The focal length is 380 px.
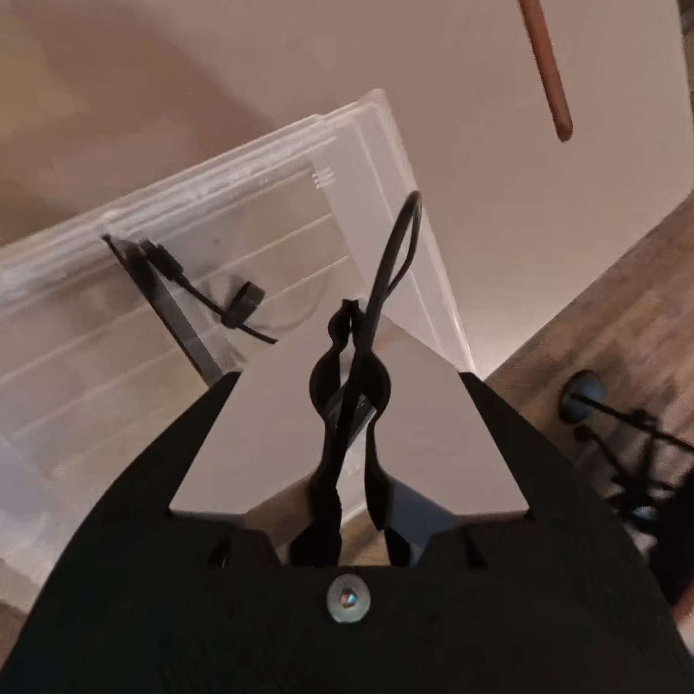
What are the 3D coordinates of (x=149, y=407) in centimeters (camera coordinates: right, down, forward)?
(-14.2, 4.2, 27.7)

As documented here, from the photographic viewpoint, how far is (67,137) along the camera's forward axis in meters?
0.216

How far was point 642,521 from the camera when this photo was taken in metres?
1.623

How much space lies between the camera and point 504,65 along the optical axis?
0.984 ft

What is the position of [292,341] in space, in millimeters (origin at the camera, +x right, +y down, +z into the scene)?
(-15, -2, 109)

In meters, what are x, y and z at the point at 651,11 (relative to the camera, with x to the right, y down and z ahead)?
(0.283, -0.312, 0.336)

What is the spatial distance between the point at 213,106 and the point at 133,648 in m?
0.275

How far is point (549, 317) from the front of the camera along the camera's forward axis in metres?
0.402

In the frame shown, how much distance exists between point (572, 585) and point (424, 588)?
0.074ft

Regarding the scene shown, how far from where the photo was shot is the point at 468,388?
91 mm

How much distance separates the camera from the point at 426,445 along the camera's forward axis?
0.077 meters

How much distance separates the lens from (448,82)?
11.32 inches

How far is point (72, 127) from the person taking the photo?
0.215m

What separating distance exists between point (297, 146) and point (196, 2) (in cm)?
12.4

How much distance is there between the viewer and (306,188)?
0.270 m

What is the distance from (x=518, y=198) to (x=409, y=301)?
179mm

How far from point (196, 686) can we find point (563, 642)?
43 mm
